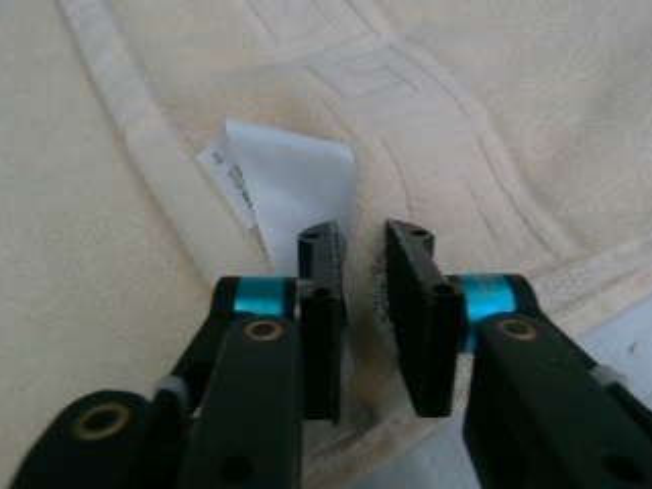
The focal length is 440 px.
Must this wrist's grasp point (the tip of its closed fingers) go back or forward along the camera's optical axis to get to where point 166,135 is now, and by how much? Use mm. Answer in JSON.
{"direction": "forward", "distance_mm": 28}

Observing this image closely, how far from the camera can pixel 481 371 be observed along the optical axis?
69 millimetres

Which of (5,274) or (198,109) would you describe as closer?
(5,274)

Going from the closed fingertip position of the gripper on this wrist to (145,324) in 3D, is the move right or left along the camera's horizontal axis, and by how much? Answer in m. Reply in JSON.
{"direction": "left", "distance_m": 0.052}

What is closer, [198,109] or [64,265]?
[64,265]

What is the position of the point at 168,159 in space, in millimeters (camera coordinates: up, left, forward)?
(26, 49, 136)

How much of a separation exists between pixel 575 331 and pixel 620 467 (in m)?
0.070

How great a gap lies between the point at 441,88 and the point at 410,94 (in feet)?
0.036

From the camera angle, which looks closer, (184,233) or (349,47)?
(184,233)

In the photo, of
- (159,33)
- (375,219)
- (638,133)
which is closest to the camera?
(375,219)

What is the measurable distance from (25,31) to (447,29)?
161 millimetres

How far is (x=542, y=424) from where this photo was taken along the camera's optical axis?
0.052m

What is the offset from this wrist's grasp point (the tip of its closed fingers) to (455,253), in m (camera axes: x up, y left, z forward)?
(0.004, -0.029, 0.008)

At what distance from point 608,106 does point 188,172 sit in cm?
13.5

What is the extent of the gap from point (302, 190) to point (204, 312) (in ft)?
0.128

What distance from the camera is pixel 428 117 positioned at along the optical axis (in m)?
0.143

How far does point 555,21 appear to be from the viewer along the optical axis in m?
0.164

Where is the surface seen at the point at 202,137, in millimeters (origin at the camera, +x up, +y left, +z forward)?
(34, 39, 139)

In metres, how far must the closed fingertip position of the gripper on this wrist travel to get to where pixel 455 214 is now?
0.036

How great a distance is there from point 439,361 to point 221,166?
7.6 cm

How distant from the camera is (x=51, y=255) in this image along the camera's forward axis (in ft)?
0.398

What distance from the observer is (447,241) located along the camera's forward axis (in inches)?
4.82

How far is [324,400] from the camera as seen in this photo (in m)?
0.079

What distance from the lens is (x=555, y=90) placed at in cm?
14.8

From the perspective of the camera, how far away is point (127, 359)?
10.7cm

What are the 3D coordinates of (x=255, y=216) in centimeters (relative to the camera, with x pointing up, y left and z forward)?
(0.7, 1.7, 10.8)

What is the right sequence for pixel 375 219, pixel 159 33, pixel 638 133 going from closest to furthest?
pixel 375 219, pixel 638 133, pixel 159 33
